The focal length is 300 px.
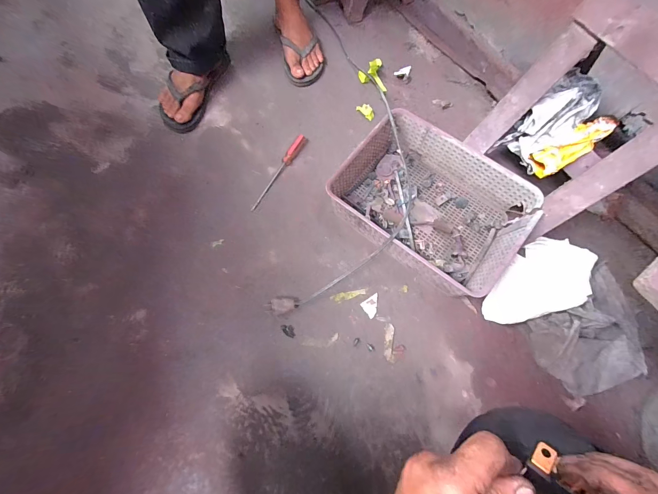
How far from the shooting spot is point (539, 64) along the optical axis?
51.1 centimetres

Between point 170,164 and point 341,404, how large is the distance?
0.64 metres

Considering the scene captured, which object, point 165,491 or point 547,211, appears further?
point 547,211

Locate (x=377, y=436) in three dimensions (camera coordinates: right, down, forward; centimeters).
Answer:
(8.5, 33.0, 52.6)

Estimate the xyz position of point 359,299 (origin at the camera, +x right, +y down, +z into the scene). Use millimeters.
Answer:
(62, 105, 605)

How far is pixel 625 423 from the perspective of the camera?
1.753 feet

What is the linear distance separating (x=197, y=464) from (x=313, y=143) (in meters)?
0.68

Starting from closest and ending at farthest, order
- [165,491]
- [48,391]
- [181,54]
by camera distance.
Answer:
1. [165,491]
2. [48,391]
3. [181,54]

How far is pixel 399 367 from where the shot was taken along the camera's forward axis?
0.56 m

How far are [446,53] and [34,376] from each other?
120.1 cm

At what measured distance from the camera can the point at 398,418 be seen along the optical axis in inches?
21.12

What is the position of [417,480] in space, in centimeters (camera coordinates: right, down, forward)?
(6.0, 15.7, 20.4)

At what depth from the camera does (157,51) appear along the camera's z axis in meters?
0.81

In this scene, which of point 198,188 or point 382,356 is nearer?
point 382,356

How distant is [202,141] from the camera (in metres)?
0.72

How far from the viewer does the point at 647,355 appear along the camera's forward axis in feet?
1.90

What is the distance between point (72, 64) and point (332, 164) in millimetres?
747

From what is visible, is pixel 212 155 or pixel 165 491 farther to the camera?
pixel 212 155

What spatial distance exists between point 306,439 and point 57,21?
4.129 ft

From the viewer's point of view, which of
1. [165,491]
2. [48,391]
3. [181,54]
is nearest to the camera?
[165,491]

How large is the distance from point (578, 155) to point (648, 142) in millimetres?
112

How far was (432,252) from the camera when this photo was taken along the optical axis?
2.090ft

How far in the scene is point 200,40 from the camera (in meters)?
0.68
